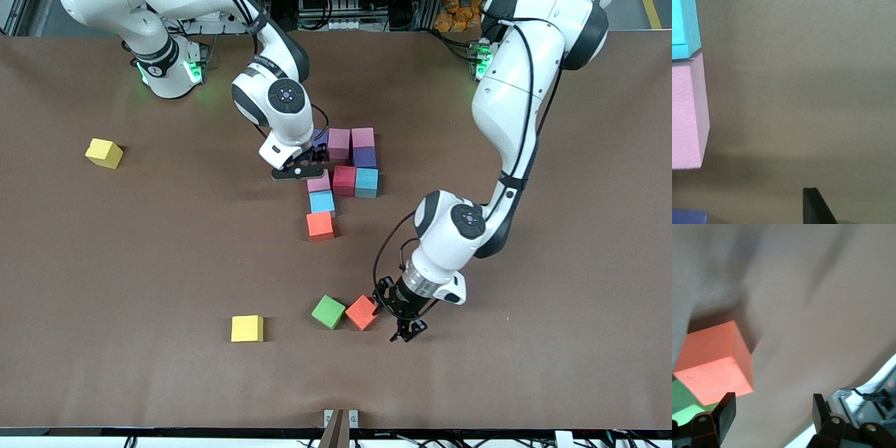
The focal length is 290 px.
Please report the distance between the lens and the spot at (x=829, y=7).
[A] 144.5 centimeters
[B] 75.8 centimeters
[C] 20.9 centimeters
[D] 39.8 centimeters
[C] 20.9 centimeters
Which of the spot at (x=732, y=28) or the spot at (x=843, y=172) is the shorter distance from the camera?
[A] the spot at (x=732, y=28)
[B] the spot at (x=843, y=172)
[A] the spot at (x=732, y=28)
Does the camera see the spot at (x=706, y=38) at a greater distance than the spot at (x=849, y=156)?
[A] No
[B] Yes
[A] No
